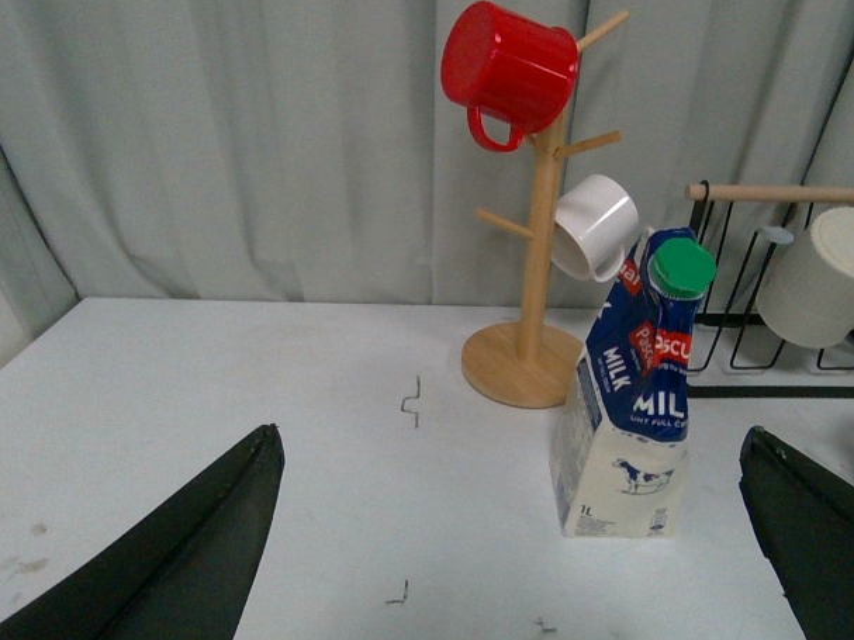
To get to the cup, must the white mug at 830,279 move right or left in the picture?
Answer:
left
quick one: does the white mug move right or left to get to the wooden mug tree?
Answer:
left
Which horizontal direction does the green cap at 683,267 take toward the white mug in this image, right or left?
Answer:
right
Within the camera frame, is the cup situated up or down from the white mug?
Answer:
up
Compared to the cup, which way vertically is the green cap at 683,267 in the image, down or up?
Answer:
down
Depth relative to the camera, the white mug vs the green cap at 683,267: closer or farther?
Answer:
farther
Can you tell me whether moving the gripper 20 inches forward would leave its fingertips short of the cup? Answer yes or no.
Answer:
No.
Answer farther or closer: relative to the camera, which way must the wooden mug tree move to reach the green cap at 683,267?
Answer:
closer
